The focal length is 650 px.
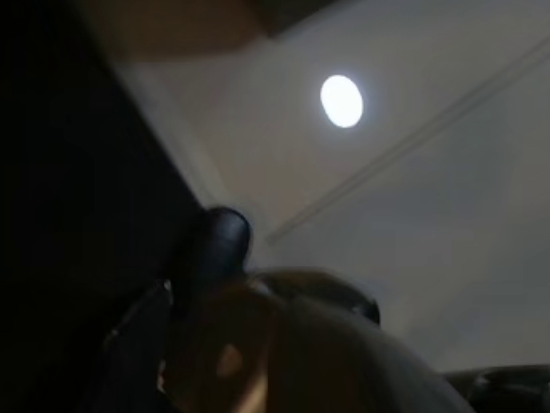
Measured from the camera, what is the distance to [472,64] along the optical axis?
71.8 centimetres

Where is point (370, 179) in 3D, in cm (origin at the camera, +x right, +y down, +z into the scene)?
(10.1, -2.8, 68.8)

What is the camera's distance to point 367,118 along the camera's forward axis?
26.97 inches

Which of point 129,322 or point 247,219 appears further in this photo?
point 247,219

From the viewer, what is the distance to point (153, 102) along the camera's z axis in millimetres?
631

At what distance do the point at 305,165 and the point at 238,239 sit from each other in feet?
0.342

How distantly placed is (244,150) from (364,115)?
0.133 metres

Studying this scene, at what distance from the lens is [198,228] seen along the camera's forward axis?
24.95 inches

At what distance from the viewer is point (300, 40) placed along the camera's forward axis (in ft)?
2.176

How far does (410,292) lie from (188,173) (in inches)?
10.61

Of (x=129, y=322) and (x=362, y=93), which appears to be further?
(x=362, y=93)

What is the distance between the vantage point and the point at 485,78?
2.376 feet

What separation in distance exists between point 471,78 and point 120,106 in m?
0.375

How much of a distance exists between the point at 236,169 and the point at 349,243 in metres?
0.142

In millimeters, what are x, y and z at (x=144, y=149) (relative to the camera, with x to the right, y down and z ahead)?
(-122, -53, 627)

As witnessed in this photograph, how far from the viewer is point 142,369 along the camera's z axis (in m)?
0.096

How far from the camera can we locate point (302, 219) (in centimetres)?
66.9

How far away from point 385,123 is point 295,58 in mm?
116

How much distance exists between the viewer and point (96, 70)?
620mm

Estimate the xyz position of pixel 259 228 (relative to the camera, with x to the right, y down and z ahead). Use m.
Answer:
(-0.015, 0.022, 0.653)
